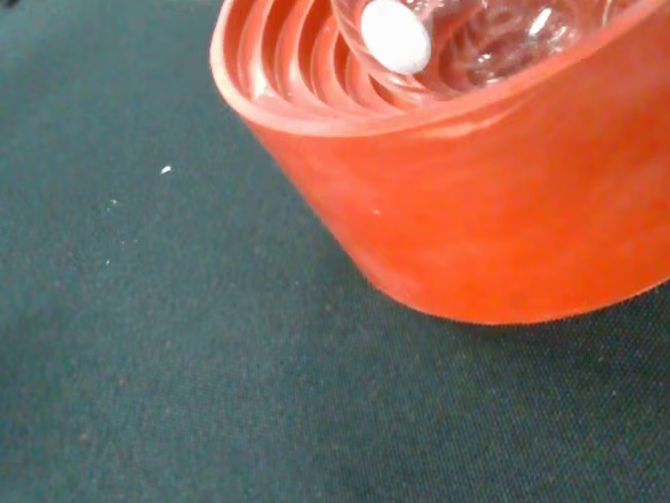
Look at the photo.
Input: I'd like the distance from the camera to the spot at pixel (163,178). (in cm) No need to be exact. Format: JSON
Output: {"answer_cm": 23}
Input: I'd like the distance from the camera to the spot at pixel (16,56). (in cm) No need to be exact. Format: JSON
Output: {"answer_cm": 34}
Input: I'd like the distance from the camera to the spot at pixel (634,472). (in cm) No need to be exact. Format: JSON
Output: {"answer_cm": 12}
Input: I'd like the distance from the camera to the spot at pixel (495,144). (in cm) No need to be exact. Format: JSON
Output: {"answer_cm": 11}
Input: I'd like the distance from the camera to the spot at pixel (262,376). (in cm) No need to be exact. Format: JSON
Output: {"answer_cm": 16}
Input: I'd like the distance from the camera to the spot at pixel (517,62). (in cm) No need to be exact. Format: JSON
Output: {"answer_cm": 14}
